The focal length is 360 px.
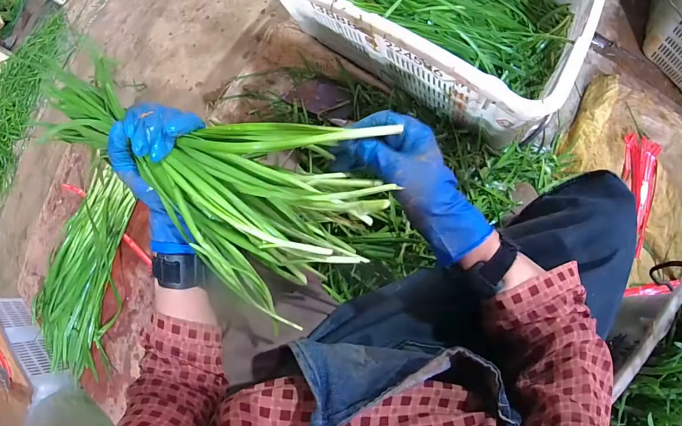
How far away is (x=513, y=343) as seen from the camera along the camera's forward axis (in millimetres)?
292

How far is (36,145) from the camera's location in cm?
112.3

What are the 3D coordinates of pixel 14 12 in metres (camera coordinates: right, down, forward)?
(-2.253, -1.336, 1.392)

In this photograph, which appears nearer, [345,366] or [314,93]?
[345,366]

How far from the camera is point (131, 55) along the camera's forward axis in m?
1.020

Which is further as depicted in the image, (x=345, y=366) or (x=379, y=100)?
(x=379, y=100)

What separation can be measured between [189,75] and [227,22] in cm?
21.2

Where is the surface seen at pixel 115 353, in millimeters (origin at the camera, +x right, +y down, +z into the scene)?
(-385, 272, 515)

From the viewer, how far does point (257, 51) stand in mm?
891

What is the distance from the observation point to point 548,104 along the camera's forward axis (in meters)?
0.415

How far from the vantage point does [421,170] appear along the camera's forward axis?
284 mm

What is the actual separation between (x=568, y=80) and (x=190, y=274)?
0.545 m

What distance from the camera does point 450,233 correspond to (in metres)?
0.295

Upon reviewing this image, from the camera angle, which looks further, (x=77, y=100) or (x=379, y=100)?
(x=379, y=100)

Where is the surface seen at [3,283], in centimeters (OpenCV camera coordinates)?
(-149.7, 41.7, 106.4)

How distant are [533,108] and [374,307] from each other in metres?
0.329

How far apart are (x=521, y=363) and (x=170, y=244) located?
0.352 m

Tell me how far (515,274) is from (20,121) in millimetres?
1880

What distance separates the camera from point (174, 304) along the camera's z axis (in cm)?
31.7

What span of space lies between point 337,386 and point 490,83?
40.8 cm

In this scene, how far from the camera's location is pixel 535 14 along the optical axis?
0.620 metres
